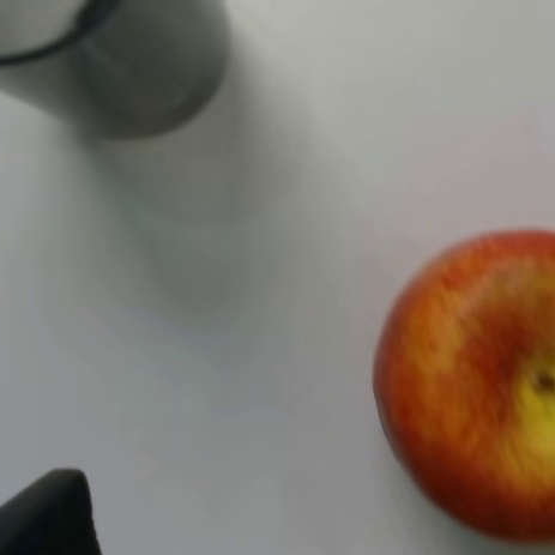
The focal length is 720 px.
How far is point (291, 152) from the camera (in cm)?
23.0
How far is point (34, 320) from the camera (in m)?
0.230
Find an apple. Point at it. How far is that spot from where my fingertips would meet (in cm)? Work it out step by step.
Where the fingertips would meet: pixel (389, 478), depth ≈ 12.0 cm
Apple: pixel (529, 381), depth ≈ 16.8 cm
Forward = object depth - fingertip depth = 16.8 - 12.0 = 4.8 cm
Right of the fingertips ≈ 3.4 cm
Down from the fingertips ≈ -1.0 cm
Straight-line distance = √(forward² + right² + down²) = √(4.8² + 3.4² + (-1.0)²) = 6.0 cm
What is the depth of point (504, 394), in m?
0.164
